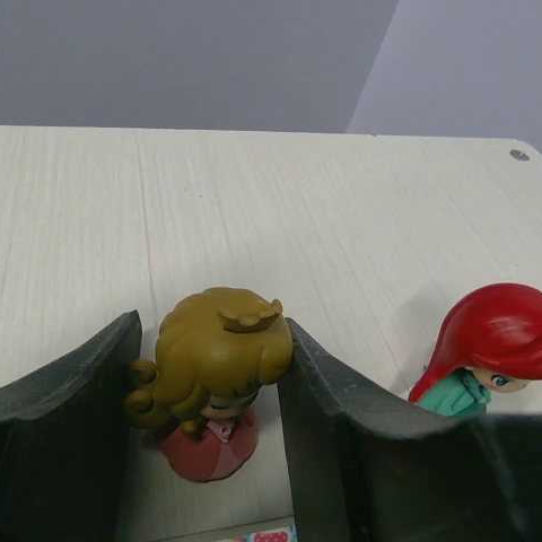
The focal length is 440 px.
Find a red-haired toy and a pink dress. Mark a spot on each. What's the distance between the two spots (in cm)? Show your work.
Red-haired toy: at (504, 338), depth ≈ 12.8 cm
Pink dress: at (208, 456), depth ≈ 12.3 cm
Difference in the image plane ≈ 9.2 cm
Depth difference = 12.8 − 12.3 = 0.5 cm
Straight-line distance = √(difference in the image plane² + depth difference²) = √(9.2² + 0.5²) = 9.2 cm
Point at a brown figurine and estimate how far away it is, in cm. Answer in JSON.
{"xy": [225, 339], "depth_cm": 10.4}
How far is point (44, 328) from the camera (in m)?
0.157
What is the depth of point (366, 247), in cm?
20.9
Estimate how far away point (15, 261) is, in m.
0.174
